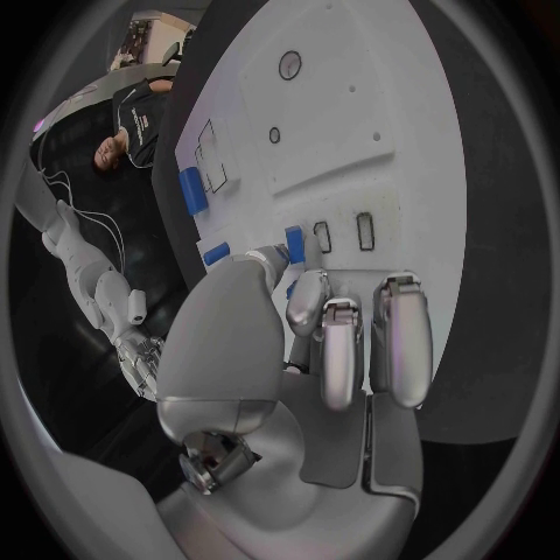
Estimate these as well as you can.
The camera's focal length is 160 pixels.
- Could you estimate how far pixel (301,195) is from the camera? [millimeters]
= 134
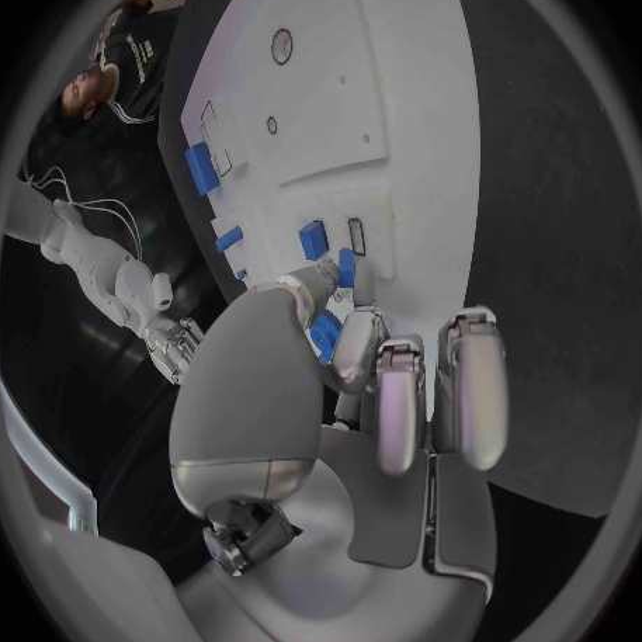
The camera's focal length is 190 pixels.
- Could you estimate how far pixel (378,273) is from the camera? [millimeters]
= 135
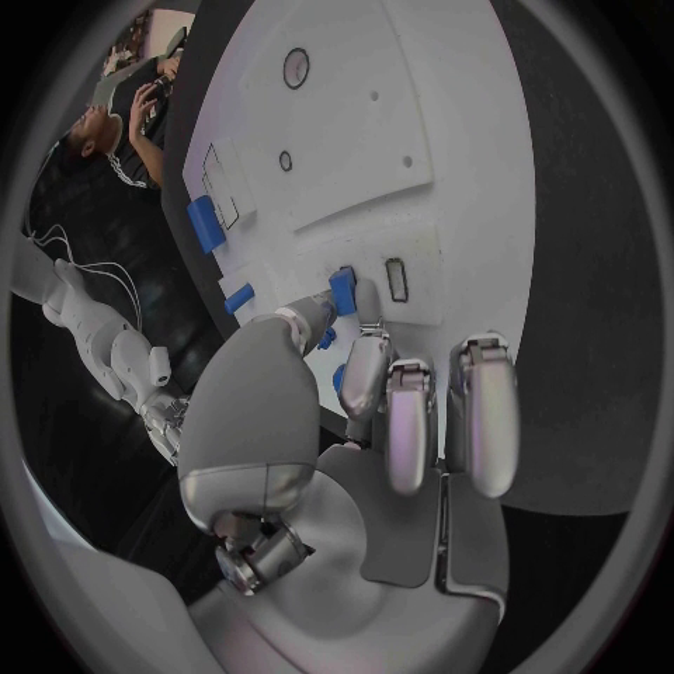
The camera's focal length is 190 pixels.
- Could you estimate how far pixel (233,156) is from the camera? [millimeters]
= 132
